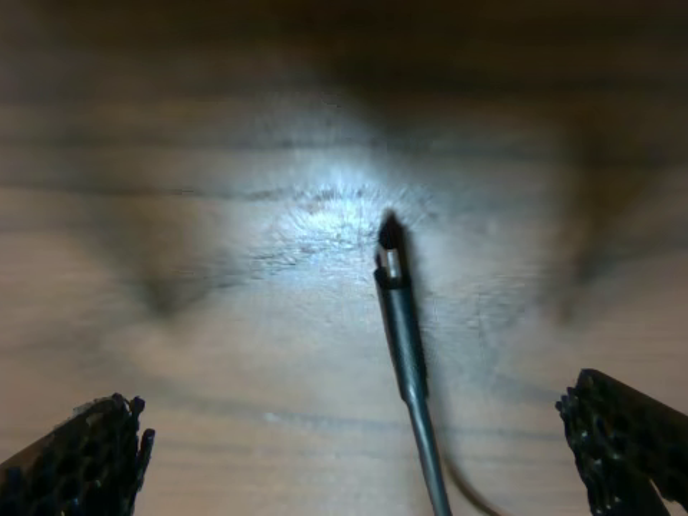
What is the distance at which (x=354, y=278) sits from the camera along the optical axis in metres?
0.10

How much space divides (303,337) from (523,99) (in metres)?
0.07

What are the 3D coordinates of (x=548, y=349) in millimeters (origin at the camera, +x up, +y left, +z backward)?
(-21, -47, -108)

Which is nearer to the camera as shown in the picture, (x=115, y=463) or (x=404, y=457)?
(x=115, y=463)

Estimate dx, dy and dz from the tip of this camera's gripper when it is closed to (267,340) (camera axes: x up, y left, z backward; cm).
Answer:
(1.5, 1.7, -1.6)

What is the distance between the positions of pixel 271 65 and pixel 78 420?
0.230 feet

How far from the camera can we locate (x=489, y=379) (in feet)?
0.38

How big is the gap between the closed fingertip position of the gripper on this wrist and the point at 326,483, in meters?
0.06

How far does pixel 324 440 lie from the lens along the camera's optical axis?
0.438 feet

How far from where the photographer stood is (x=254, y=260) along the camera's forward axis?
0.318 ft

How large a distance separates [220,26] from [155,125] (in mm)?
21

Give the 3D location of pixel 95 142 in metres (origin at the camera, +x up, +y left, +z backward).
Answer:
(0.021, 0.045, -0.083)

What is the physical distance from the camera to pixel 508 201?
0.284 ft

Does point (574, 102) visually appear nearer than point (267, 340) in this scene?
Yes

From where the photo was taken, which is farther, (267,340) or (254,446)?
(254,446)

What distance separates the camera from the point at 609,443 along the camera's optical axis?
73 millimetres

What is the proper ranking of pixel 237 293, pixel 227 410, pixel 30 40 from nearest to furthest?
pixel 30 40 < pixel 237 293 < pixel 227 410

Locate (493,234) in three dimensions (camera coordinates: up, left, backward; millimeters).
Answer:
(5, -29, -91)

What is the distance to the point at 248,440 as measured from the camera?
0.444ft

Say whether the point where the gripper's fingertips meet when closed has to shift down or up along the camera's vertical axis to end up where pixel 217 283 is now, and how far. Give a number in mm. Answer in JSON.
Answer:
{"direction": "up", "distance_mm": 29}

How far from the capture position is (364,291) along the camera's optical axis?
100mm

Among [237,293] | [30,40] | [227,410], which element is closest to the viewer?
[30,40]

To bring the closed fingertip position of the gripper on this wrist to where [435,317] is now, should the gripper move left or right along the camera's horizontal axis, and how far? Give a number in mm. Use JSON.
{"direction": "right", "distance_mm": 22}

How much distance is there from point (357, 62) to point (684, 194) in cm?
6.4

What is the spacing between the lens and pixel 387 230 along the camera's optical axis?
0.299ft

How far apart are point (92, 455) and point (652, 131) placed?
0.11 meters

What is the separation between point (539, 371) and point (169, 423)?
0.10m
